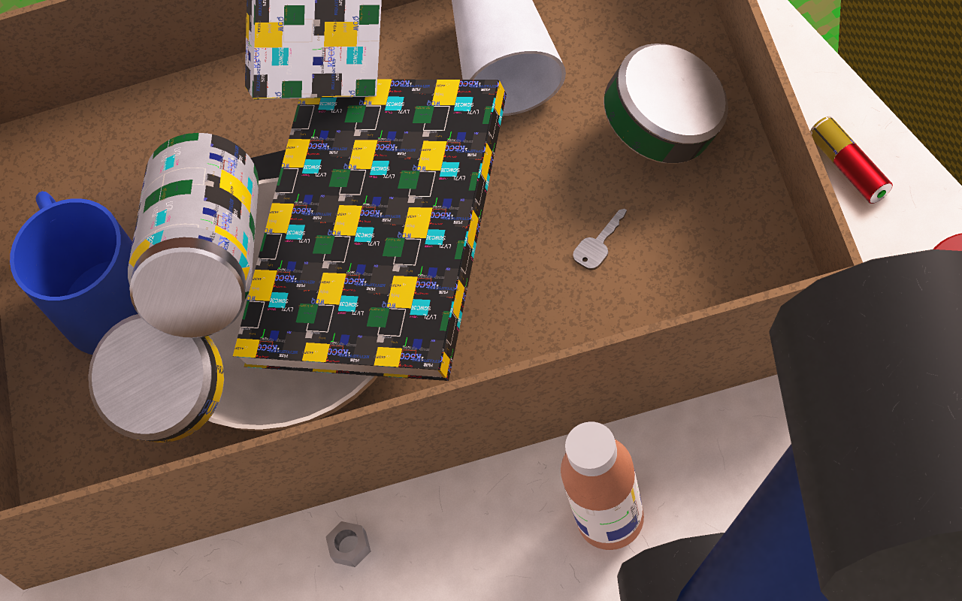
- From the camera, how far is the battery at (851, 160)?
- 115.9cm
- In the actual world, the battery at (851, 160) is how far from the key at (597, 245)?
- 19.0cm
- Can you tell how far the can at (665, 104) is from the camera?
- 114.5cm
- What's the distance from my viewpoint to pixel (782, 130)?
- 112.5cm
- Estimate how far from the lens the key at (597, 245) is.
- 117.8cm
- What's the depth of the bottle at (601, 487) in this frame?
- 99.0cm
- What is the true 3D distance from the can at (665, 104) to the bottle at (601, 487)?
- 30.1cm
